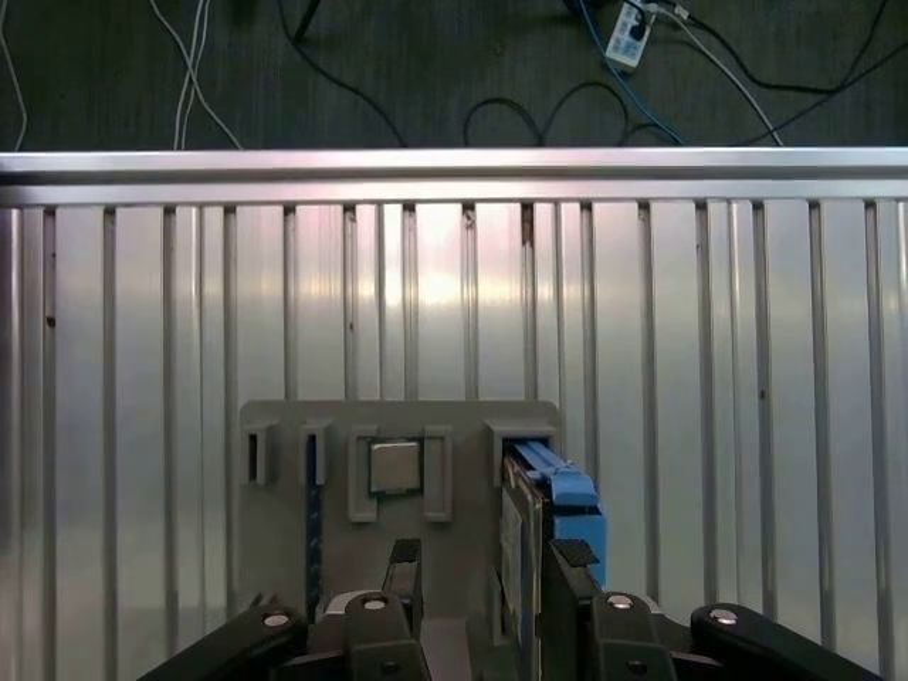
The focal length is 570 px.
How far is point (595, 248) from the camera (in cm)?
38.1
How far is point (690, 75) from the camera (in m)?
1.251
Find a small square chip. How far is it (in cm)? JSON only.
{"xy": [393, 466], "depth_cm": 35.6}
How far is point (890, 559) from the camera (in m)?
0.380
